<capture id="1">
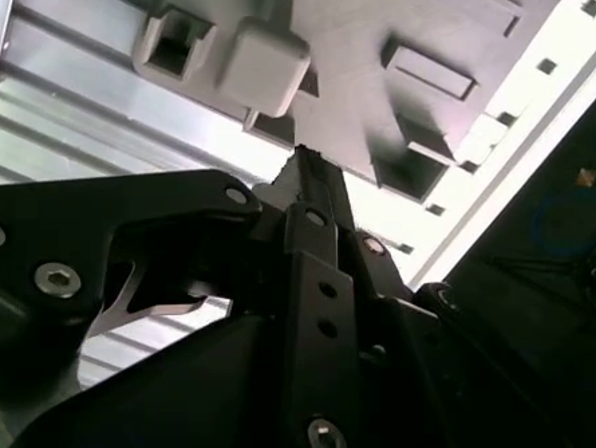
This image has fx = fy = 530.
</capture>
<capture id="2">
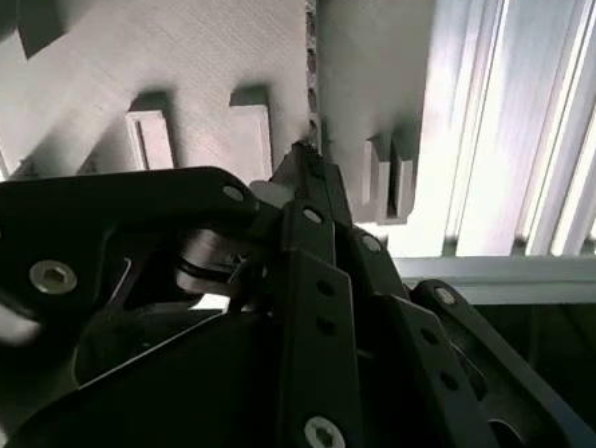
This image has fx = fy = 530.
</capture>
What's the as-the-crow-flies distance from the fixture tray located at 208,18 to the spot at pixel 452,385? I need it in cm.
19.0
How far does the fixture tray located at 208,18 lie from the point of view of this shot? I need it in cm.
22.5
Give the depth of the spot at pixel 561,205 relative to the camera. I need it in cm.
29.3
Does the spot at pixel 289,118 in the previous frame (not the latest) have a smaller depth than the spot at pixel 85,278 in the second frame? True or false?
false
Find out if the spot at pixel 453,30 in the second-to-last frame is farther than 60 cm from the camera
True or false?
false
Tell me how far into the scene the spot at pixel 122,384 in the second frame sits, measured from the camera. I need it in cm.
6.8
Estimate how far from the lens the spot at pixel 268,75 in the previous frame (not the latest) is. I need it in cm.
19.3
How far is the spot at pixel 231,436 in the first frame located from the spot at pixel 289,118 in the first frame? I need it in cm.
29.3
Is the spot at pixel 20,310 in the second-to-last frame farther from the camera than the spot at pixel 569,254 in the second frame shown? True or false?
false
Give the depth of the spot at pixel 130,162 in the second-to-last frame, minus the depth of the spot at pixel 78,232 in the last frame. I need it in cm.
29.0
